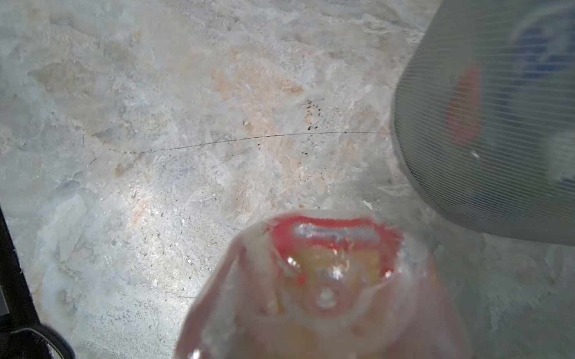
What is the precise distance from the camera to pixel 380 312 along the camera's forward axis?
67mm

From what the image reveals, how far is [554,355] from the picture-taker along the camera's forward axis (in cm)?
23.2

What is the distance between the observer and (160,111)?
27.5 cm

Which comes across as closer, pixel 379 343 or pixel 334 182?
pixel 379 343

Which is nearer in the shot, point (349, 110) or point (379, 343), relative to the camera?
point (379, 343)

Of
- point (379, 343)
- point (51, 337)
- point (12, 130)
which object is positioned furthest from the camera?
point (12, 130)

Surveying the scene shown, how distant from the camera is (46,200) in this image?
26.0 cm

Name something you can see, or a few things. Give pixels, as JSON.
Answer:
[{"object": "red-labelled bottle", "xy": [325, 305]}]

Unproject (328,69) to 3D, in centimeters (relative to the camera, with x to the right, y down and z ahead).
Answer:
(4.8, -11.6, 27.9)

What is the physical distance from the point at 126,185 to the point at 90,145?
0.052 meters

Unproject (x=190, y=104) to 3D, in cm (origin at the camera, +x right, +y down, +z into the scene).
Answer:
(-9.7, -7.3, 27.5)

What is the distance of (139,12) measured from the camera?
0.293 m

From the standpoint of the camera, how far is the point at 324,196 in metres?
0.258

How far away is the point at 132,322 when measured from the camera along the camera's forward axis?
243 millimetres

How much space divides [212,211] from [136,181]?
0.247 ft

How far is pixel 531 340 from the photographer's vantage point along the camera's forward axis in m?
0.235

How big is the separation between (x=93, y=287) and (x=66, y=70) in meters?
0.200

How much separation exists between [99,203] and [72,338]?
0.331 feet
